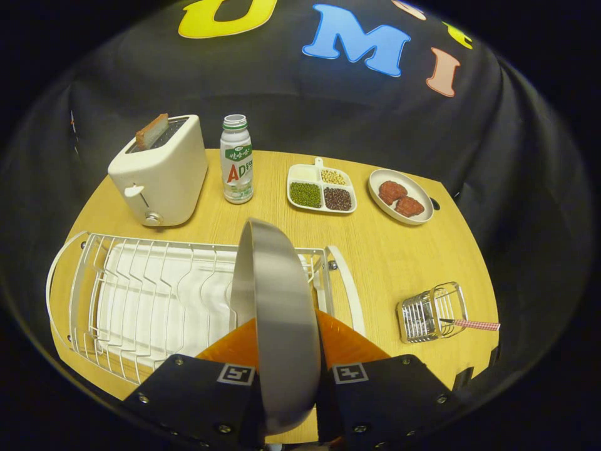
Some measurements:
Given the steel plate near (275, 307) and the cream toaster near (160, 171), return the one farther from the camera. Return JSON.
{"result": "cream toaster"}

Given the surface at (444, 311) and the surface at (228, 344), return the one farther from the camera. Return JSON.
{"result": "surface at (444, 311)"}

Given the surface at (171, 143) and the surface at (462, 161), return the one farther from the camera. Return JSON.
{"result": "surface at (462, 161)"}

Given the drink bottle near (236, 160) and the surface at (383, 193), return the one farther from the camera. Return JSON.
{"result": "surface at (383, 193)"}

Given the surface at (190, 215) and the surface at (144, 176), return the one farther from the camera. Return JSON.
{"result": "surface at (190, 215)"}

The surface at (171, 143) from the steel plate near (275, 307), distance, in cm? Return JSON.
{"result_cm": 31}

what is distance between the cream toaster near (160, 171) and the drink bottle near (236, 160)
Report lengths in cm. Return JSON.
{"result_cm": 13}

